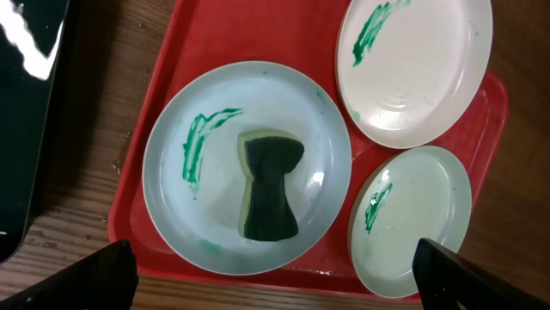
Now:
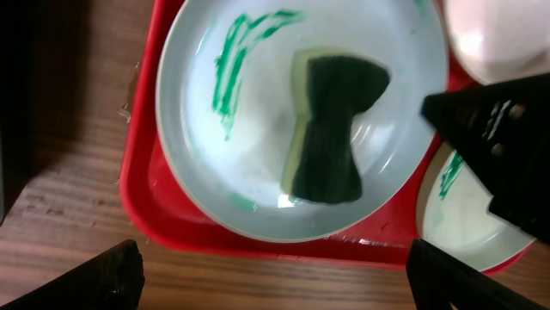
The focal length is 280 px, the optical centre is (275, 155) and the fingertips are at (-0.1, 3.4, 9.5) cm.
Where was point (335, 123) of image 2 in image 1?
[270, 182]
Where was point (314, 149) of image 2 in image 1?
[257, 202]
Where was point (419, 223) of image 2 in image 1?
[352, 255]
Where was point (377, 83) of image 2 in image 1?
[296, 152]
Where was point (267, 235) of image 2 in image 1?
[229, 270]
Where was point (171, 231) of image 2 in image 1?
[146, 262]
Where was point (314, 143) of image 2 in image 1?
[256, 197]
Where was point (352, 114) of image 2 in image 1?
[282, 174]
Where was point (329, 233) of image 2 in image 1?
[278, 265]
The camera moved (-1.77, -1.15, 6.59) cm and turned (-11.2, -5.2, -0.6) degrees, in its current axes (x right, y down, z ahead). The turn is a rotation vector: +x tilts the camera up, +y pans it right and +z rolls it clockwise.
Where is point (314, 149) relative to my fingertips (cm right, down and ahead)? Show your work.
Match in image 1: (257, 202)
Lens distortion: small
With the camera's turn undone = (257, 202) rotated by (11.2, 5.2, 0.6) degrees = (282, 147)
Parallax in x = 282 - 314 = -32 px
Pixels from centre = 282 - 275 = 7 px
Depth = (focal length × move right - pixels from centre × move ahead) / parallax = (280 × (-1.77) - 7 × 6.59) / (-32) = (-495.6 - 46.13) / (-32) = -541.73 / (-32) = 16.9 cm
Right of the camera = (x - centre x) × depth / focal length = (314 - 275) × 16.9 / 280 = 2.4 cm
Down from the camera = (y - centre y) × depth / focal length = (149 - 155) × 16.9 / 280 = -0.4 cm
From the fingertips = (right, down, depth) - fingertips = (2.4, -0.4, 16.9) - (-0.1, 3.4, 9.5) = (2.5, -3.8, 7.4) cm
Between the fingers? no
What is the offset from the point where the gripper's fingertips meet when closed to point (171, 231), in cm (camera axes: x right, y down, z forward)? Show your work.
Match in image 1: (146, 262)
Lens distortion: small
With the camera's turn undone = (146, 262) rotated by (11.2, 5.2, 0.6) degrees = (181, 199)
Parallax in y = 199 - 231 = -32 px
Pixels from centre = 199 - 155 = 44 px
Depth = (focal length × move down - pixels from centre × move ahead) / parallax = (280 × (-1.15) - 44 × 6.59) / (-32) = (-322 - 289.96) / (-32) = -611.96 / (-32) = 19.1 cm
Right of the camera = (x - centre x) × depth / focal length = (171 - 275) × 19.1 / 280 = -7.1 cm
Down from the camera = (y - centre y) × depth / focal length = (231 - 155) × 19.1 / 280 = 5.2 cm
From the fingertips = (right, down, depth) - fingertips = (-7.1, 5.2, 19.1) - (-0.1, 3.4, 9.5) = (-7.0, 1.8, 9.6) cm
Between the fingers? no
